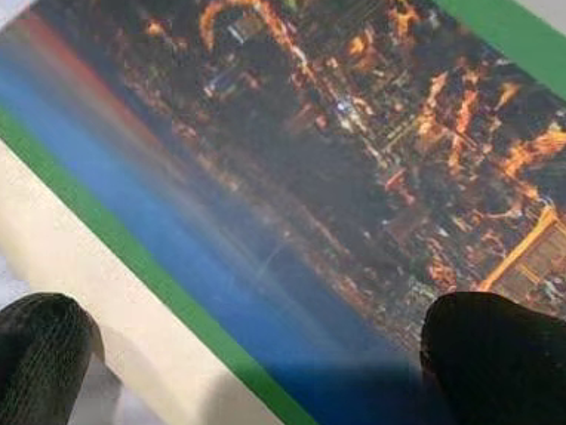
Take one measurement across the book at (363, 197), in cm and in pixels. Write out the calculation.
Real span ≈ 10.5 cm
Edge pixels: (150, 403), (545, 21)
Apparent span = √((545 - 150)² + (403 - 21)²) = 549 px
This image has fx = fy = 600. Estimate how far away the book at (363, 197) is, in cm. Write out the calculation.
Distance from the camera = focal length · real span / apparent span = 600 · 10.5 / 549 = 11.5 cm
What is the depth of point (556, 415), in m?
0.067
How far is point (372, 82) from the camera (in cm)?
11.7
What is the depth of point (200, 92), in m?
0.120
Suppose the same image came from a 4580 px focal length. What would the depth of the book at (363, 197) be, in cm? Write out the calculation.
Distance from the camera = focal length · real span / apparent span = 4580 · 10.5 / 549 = 87.6 cm
